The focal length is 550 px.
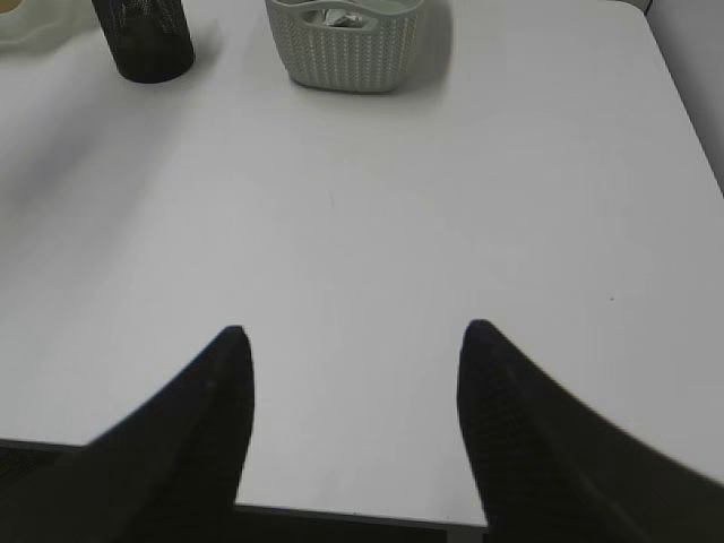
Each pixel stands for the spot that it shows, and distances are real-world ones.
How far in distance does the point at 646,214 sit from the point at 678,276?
0.197 feet

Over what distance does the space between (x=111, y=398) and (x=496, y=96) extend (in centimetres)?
41.2

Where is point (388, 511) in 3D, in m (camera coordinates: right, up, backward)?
(0.013, -0.140, -0.301)

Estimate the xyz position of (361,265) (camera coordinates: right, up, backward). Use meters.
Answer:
(-0.002, -0.010, -0.403)

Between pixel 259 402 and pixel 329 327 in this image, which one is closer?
pixel 259 402

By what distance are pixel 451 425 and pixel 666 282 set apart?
193mm

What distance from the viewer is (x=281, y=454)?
0.319 meters

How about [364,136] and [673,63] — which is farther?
[673,63]

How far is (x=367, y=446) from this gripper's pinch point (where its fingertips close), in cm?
21.9

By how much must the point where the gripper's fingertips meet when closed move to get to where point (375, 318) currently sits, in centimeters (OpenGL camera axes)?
(0.8, -2.0, -25.4)

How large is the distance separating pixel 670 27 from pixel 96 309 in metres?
0.611

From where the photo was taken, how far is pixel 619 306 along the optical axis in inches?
15.06

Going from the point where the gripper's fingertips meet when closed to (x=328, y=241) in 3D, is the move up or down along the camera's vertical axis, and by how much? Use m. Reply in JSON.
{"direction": "up", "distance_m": 0.033}

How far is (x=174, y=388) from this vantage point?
0.091 meters

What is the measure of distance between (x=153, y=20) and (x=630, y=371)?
19.03 inches

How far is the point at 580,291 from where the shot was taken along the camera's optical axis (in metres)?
0.390

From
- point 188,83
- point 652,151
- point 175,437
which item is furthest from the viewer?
point 188,83

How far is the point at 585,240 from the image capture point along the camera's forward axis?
419mm

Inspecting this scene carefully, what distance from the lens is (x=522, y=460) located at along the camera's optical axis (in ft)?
0.275

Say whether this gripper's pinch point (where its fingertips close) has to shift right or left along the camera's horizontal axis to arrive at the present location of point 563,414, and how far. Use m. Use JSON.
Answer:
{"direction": "right", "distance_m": 0.031}

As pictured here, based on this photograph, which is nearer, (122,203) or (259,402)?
(259,402)

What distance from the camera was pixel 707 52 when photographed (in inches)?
20.57

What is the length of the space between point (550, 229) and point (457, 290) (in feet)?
0.313

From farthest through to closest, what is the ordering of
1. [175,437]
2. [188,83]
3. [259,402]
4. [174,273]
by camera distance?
[188,83]
[174,273]
[259,402]
[175,437]

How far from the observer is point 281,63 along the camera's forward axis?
0.563m

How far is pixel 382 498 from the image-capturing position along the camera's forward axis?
305mm

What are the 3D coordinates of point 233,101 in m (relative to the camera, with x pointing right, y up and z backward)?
(-0.123, 0.141, -0.525)
